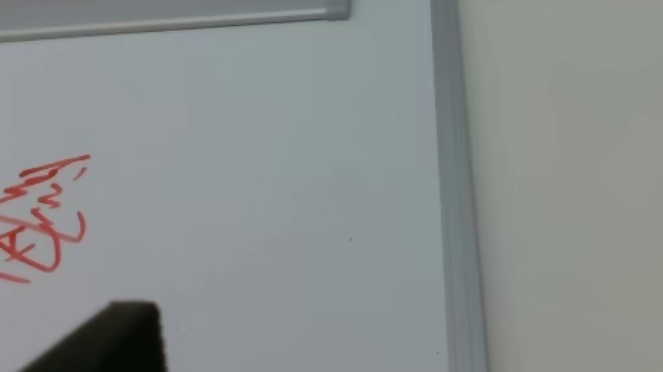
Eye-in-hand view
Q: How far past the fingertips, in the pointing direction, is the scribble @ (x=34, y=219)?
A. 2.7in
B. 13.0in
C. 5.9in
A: B
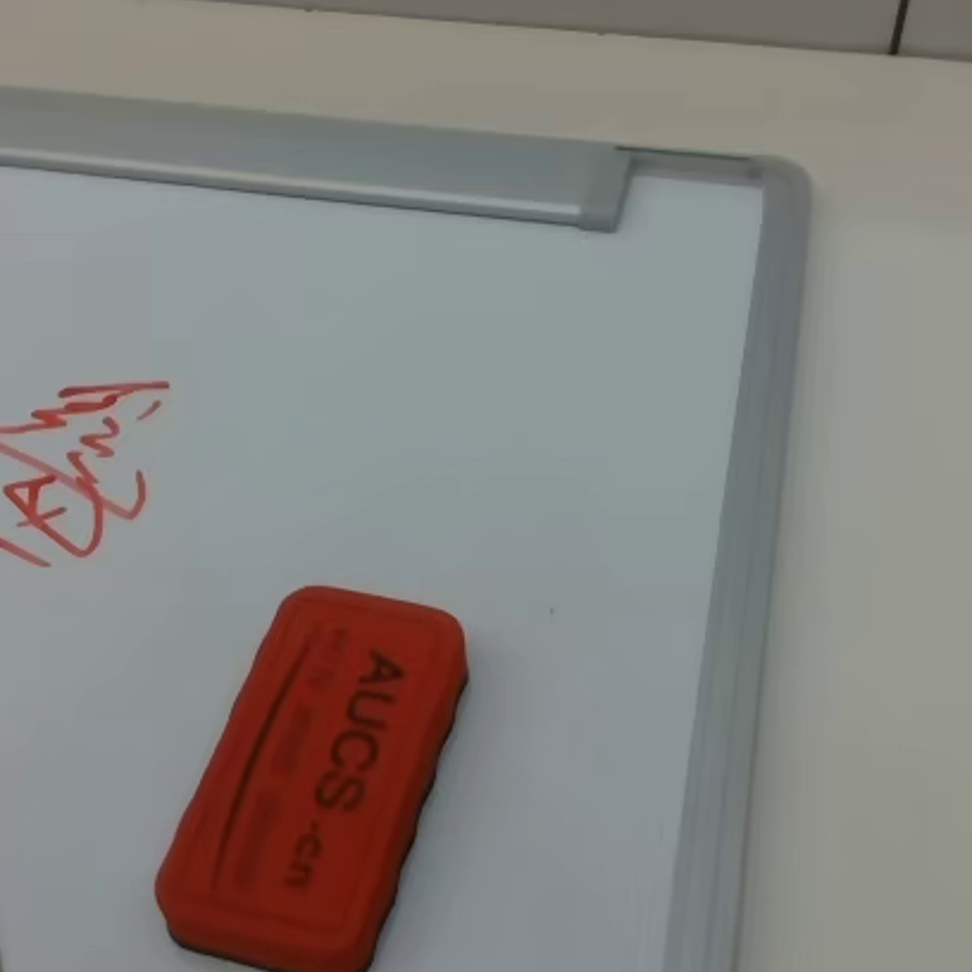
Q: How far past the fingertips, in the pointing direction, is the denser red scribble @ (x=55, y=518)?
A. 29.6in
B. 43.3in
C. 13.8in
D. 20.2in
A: C
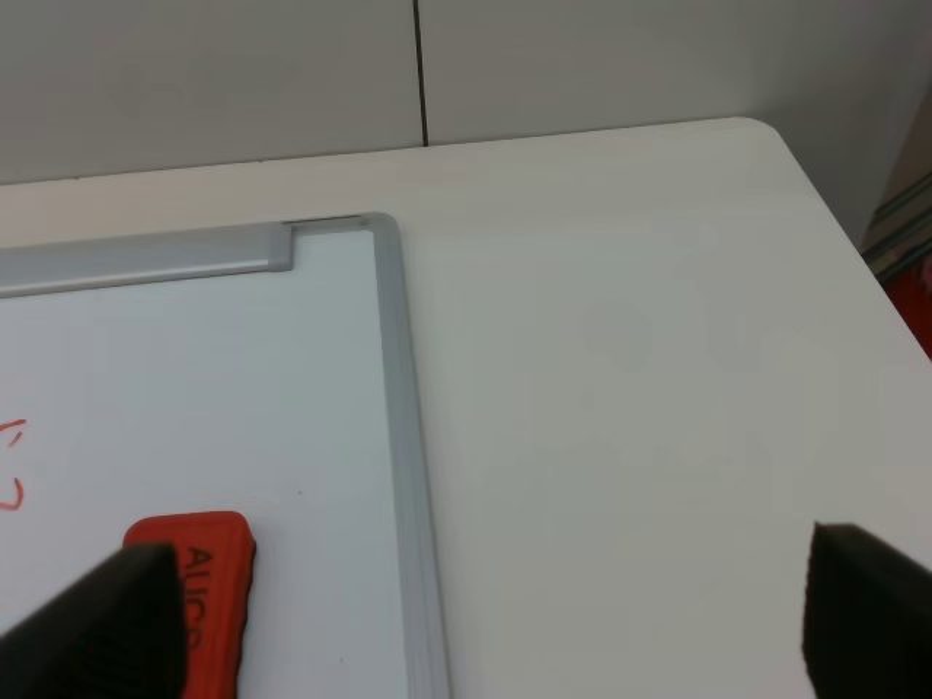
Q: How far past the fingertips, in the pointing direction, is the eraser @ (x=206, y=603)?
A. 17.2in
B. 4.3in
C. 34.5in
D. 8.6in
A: D
